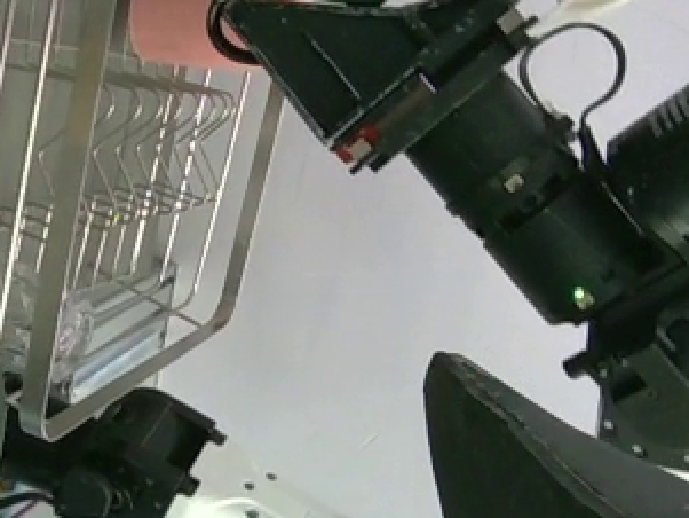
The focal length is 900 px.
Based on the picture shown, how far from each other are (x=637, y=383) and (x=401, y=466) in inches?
20.02

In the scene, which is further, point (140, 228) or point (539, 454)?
point (140, 228)

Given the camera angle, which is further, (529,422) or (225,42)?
(225,42)

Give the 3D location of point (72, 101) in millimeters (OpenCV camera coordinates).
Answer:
(-121, -70, 384)

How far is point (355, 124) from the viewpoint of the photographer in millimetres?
393

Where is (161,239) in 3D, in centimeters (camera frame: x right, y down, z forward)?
(-17.0, -1.8, 81.6)

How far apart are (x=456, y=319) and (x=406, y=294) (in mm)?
50

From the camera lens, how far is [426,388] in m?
0.151

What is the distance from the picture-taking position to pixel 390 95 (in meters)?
0.389

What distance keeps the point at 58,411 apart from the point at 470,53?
284 mm

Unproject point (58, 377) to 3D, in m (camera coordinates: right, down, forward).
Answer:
(-0.151, 0.062, 0.456)

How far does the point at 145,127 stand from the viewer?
70.7cm

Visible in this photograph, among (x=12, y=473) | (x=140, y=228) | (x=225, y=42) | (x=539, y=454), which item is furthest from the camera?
(x=140, y=228)

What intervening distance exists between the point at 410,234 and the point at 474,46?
0.451 m

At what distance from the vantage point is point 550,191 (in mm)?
391

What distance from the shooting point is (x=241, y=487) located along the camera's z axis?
1.818 ft

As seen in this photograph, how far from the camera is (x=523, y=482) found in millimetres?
104

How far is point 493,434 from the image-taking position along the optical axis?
114 millimetres

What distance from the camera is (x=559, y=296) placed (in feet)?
1.316

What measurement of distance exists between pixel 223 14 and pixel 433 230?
441 millimetres

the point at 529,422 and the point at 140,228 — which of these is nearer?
the point at 529,422

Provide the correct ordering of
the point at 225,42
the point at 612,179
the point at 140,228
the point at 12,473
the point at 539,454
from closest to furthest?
the point at 539,454 < the point at 612,179 < the point at 225,42 < the point at 12,473 < the point at 140,228

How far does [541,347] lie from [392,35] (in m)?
0.490
